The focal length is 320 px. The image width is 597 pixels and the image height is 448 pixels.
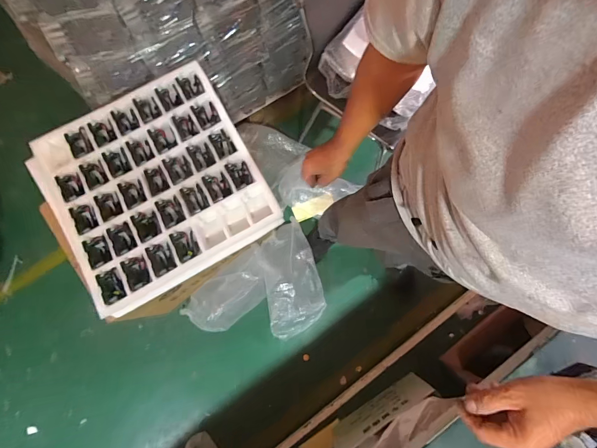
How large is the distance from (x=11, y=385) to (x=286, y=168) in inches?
57.76

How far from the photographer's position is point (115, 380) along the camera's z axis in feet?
4.317

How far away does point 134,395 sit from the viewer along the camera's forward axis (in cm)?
130.0

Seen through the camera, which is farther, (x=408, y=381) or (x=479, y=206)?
(x=408, y=381)

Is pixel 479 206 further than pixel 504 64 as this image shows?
Yes

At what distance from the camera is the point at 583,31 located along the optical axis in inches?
5.74

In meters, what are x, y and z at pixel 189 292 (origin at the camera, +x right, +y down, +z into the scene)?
(-0.426, 0.270, 1.248)

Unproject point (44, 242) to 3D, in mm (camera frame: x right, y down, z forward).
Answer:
(-1206, 86, 1510)

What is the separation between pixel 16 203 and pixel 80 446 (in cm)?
108.3

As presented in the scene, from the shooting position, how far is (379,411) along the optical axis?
1.107 meters

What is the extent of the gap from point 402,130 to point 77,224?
3.166 feet

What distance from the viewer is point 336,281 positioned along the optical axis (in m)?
1.345

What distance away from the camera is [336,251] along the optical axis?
137.1cm

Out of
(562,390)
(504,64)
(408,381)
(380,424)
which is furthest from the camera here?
(408,381)

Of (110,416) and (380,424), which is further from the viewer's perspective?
(110,416)

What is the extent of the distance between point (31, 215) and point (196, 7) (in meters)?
1.254

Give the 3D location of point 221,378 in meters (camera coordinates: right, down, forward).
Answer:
(-0.316, 0.637, 1.313)

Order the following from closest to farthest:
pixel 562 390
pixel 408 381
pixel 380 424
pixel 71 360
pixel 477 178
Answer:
pixel 477 178 → pixel 562 390 → pixel 380 424 → pixel 408 381 → pixel 71 360

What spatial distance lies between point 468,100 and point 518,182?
6.4cm

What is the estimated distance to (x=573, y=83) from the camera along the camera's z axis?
0.157m

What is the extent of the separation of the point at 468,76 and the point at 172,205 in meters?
0.807

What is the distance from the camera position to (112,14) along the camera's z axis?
0.814m

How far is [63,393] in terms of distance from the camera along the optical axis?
1305mm
